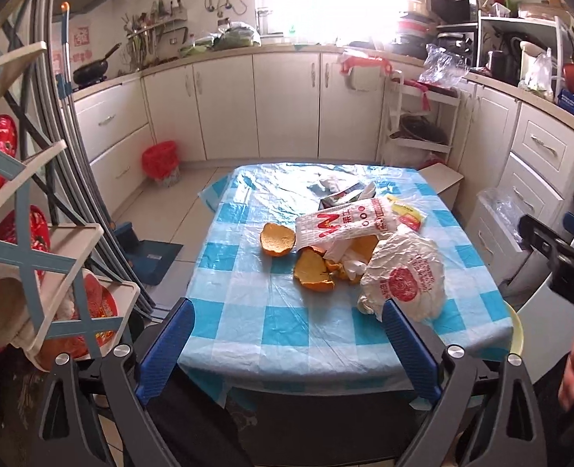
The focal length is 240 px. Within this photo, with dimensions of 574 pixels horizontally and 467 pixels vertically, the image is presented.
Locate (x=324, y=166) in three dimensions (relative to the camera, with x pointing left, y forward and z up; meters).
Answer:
(-0.096, 0.593, 0.169)

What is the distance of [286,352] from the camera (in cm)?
25.1

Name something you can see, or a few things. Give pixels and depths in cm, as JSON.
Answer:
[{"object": "red round stamp", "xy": [404, 280], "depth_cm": 27.1}, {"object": "table", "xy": [249, 304], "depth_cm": 30.5}]

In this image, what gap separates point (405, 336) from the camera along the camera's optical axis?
0.084 meters

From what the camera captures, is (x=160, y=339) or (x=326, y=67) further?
(x=326, y=67)

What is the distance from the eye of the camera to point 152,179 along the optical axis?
142.5cm

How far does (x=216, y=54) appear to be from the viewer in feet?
3.408

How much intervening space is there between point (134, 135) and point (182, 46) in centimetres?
62.8

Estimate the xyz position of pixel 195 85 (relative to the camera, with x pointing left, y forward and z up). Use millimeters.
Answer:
(542, 1164, 874)

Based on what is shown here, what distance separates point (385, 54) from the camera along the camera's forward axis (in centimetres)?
95.8

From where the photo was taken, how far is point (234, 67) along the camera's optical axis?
3.586 feet

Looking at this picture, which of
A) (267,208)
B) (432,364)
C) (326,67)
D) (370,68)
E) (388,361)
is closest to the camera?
(432,364)

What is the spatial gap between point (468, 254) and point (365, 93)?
1129mm

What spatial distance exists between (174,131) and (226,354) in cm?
152.8

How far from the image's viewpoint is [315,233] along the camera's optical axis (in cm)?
34.7

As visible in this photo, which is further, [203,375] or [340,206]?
[340,206]

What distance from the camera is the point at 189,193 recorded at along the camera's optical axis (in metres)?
1.323

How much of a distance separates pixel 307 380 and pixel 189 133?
1540 millimetres
